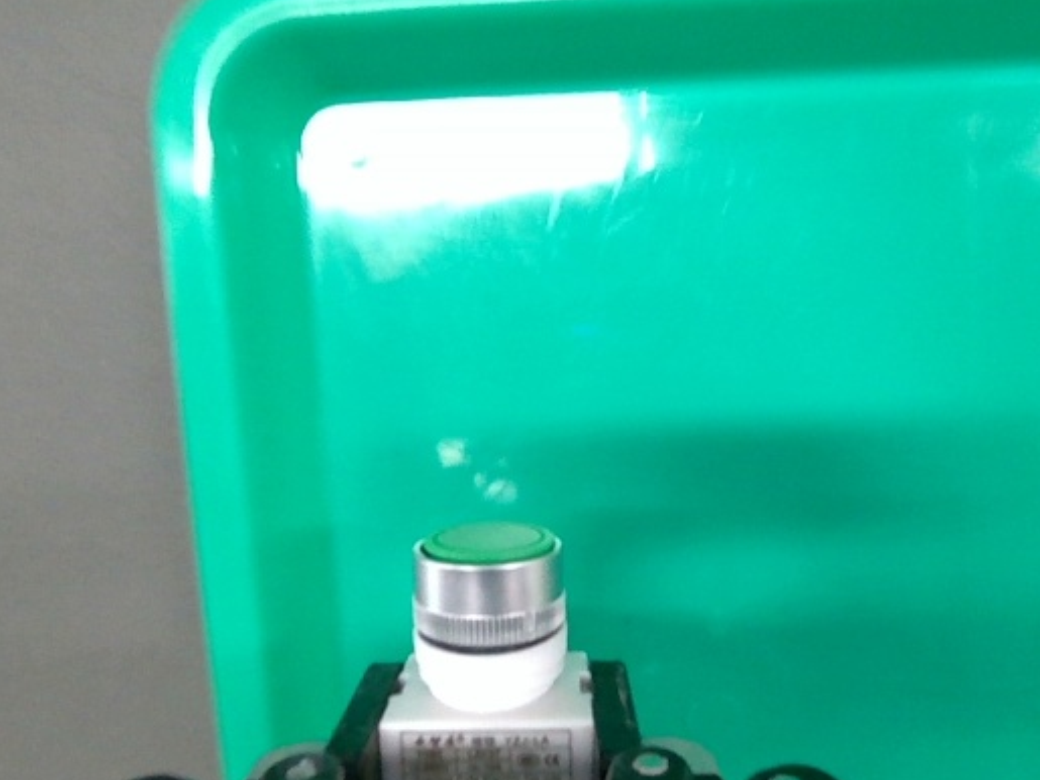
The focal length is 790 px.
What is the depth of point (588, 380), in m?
0.21
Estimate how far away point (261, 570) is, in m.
0.21
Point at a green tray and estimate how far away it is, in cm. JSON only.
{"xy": [764, 275], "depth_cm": 20.2}
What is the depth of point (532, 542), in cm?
14.8
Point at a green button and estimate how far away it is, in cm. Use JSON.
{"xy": [497, 542], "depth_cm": 14.8}
